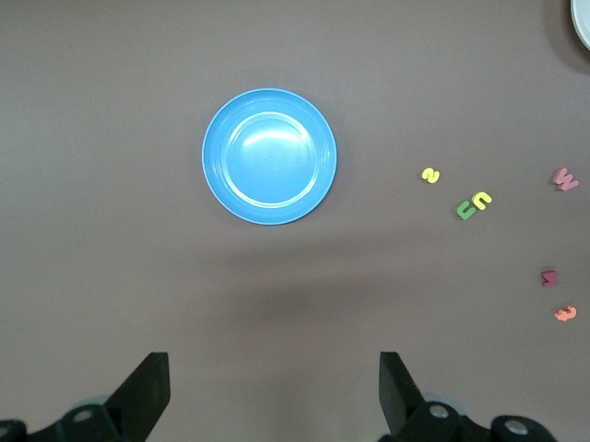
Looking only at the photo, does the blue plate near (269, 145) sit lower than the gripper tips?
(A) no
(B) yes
A
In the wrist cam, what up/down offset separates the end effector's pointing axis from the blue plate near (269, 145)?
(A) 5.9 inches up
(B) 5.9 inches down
A
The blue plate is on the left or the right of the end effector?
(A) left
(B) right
A
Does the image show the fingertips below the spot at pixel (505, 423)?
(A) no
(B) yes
A
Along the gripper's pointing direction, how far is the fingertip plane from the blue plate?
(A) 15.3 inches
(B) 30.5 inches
A
